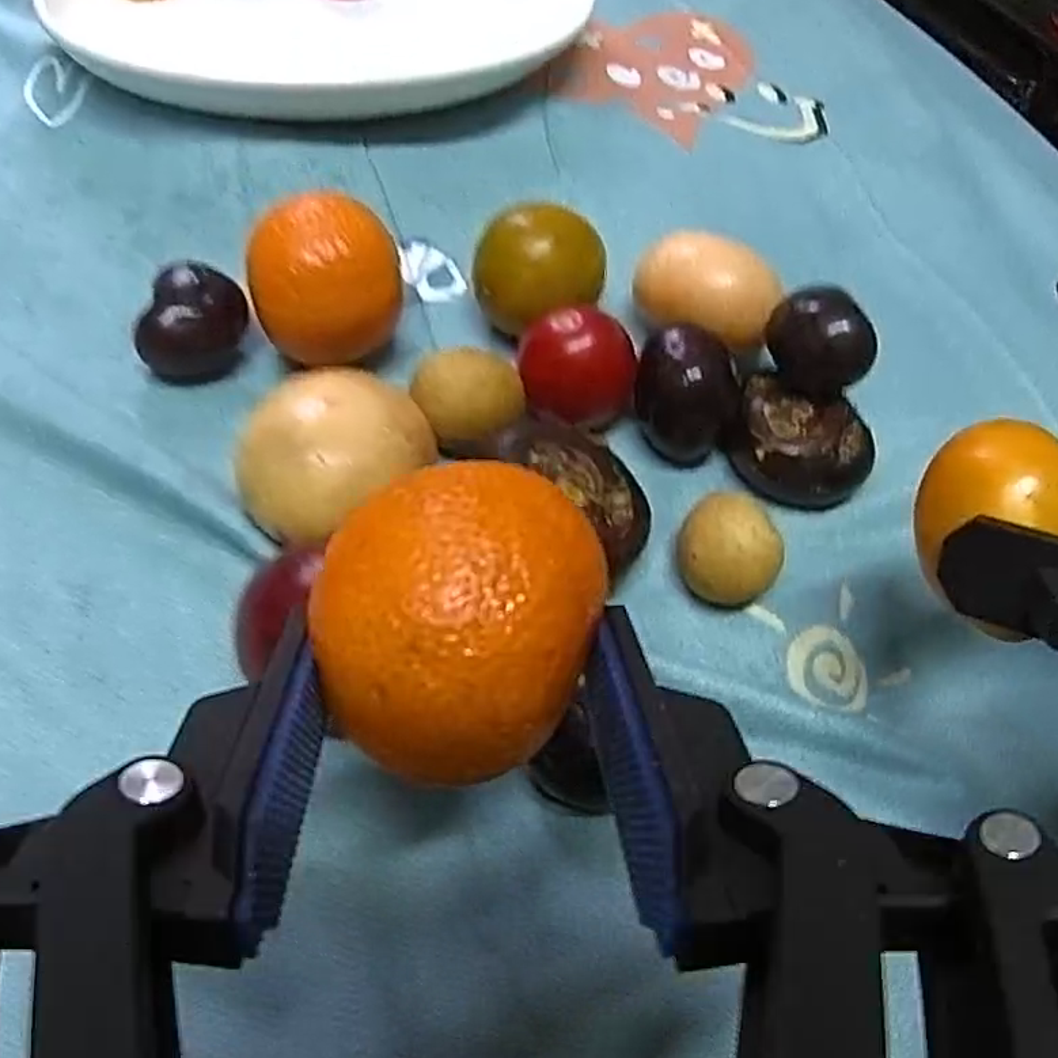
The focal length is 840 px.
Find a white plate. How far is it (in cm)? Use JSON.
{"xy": [473, 0], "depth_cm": 38.1}
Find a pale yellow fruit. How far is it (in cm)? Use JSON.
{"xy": [330, 436], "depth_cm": 17.6}
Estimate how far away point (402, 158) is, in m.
0.290
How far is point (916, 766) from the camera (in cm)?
16.7
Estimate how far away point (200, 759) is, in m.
0.084
